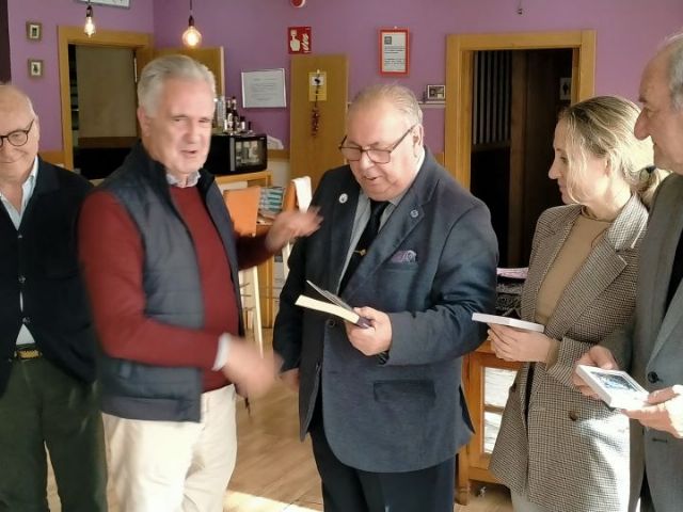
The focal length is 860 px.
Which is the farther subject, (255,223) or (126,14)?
(126,14)

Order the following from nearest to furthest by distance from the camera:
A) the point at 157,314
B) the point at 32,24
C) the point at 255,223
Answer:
1. the point at 157,314
2. the point at 255,223
3. the point at 32,24

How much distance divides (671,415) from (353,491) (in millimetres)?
986

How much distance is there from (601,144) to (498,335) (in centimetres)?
53

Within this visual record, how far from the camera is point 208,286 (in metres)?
2.24

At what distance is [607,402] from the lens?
5.56 feet

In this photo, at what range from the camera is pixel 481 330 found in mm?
2275

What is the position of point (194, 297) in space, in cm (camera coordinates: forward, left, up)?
(219, 37, -10)

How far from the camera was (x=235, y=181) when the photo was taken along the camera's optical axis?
23.4 feet

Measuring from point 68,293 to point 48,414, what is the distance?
380mm

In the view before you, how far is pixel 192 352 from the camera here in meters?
2.07

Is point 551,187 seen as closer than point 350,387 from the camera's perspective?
No

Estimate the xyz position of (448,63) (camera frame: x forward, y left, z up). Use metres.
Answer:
(7.24, -0.90, 1.63)

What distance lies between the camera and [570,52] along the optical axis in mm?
8773

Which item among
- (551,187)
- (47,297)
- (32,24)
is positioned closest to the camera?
(47,297)

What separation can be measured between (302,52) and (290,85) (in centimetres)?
32

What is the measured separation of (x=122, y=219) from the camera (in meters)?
2.07

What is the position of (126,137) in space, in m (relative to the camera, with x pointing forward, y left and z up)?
(10.39, 2.60, 1.44)

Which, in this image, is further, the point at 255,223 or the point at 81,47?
the point at 81,47

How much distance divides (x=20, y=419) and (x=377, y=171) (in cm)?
135

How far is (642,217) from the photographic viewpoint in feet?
6.93

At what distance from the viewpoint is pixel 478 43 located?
7.11 m

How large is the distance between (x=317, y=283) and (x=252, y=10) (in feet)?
20.3
